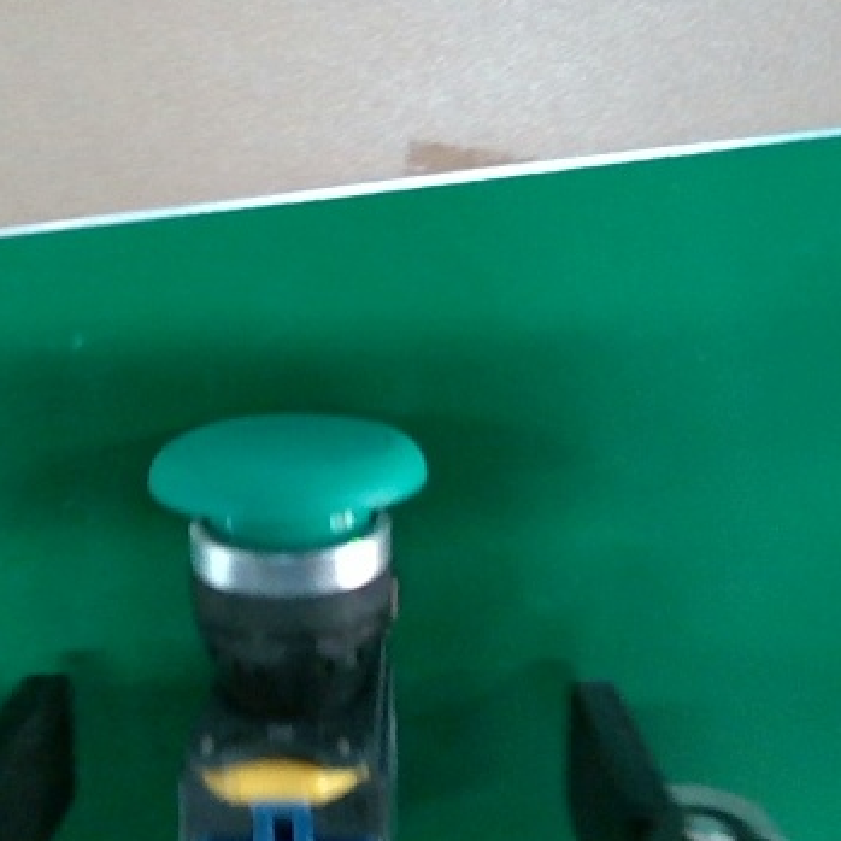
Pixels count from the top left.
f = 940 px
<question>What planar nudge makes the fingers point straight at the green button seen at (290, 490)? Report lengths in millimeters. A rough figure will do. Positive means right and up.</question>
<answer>[-3, 47]</answer>
